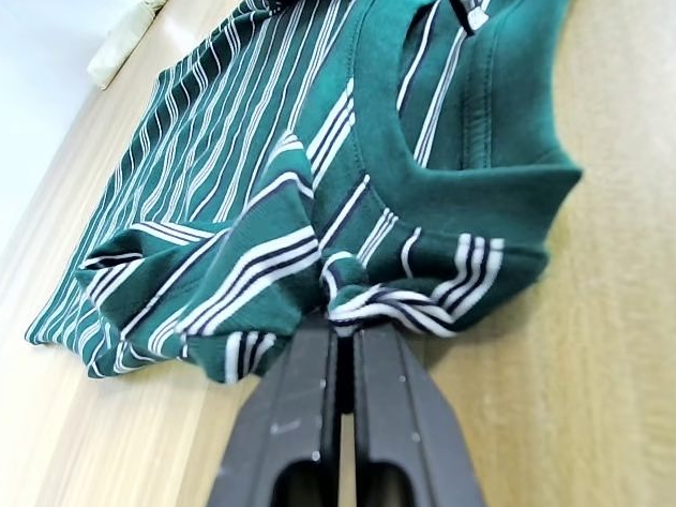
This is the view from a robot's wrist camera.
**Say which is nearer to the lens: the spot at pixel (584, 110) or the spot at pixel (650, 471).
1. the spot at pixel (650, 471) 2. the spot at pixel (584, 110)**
1

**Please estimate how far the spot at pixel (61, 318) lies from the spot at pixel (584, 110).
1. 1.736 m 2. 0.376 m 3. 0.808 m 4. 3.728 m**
2

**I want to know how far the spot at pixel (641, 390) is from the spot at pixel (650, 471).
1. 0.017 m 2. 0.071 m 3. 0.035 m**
1

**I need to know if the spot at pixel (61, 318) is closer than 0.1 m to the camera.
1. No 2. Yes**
1

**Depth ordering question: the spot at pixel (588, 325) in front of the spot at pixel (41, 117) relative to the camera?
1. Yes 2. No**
1

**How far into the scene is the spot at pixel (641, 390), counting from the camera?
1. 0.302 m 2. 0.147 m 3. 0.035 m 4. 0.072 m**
4

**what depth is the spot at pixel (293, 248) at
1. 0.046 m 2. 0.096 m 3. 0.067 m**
2

